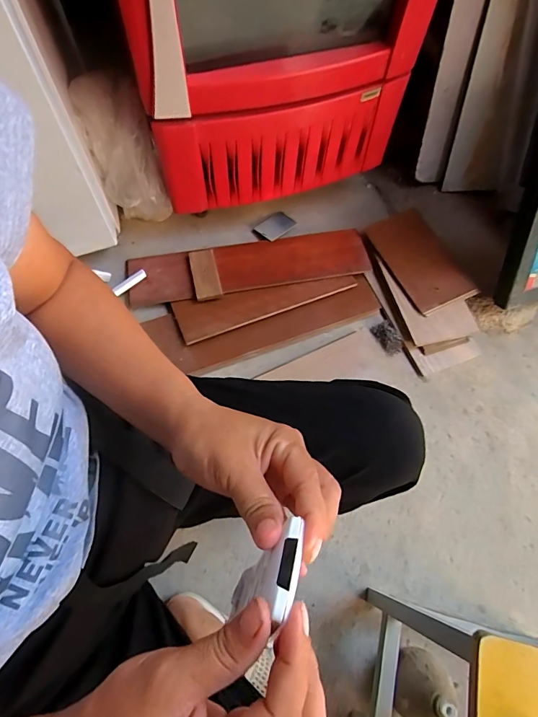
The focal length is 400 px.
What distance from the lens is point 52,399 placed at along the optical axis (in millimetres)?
258

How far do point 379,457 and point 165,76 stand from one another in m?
0.695

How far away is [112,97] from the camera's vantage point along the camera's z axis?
0.829m

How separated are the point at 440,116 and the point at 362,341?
62.1 centimetres

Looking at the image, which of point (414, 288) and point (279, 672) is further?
point (414, 288)

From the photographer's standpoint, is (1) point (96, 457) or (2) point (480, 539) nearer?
(1) point (96, 457)

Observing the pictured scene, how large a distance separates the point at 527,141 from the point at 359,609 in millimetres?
1139

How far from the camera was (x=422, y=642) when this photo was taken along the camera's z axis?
2.426ft

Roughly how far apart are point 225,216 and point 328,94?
1.306 ft

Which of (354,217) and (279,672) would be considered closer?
(279,672)

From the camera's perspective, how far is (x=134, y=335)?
337mm

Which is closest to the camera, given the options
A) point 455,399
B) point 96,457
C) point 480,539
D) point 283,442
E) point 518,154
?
point 283,442

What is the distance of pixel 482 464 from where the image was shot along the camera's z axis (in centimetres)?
88.1

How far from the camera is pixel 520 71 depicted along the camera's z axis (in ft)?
2.963

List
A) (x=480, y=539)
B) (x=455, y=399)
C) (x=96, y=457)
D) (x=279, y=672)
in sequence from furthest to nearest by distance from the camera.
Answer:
(x=455, y=399) > (x=480, y=539) > (x=96, y=457) > (x=279, y=672)

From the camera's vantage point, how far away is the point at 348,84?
82.0cm

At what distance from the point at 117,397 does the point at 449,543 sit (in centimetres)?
76.9

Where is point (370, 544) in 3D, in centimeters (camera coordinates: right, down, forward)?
(20.3, 37.1, 80.9)

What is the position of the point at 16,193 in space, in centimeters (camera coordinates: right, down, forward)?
(-15.1, -9.9, 24.2)

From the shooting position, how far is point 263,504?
23.5 cm

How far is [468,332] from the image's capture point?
0.981m

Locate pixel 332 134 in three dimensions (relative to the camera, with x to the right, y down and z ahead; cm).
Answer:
(14.0, -49.6, 89.6)

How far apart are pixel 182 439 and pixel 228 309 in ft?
2.342
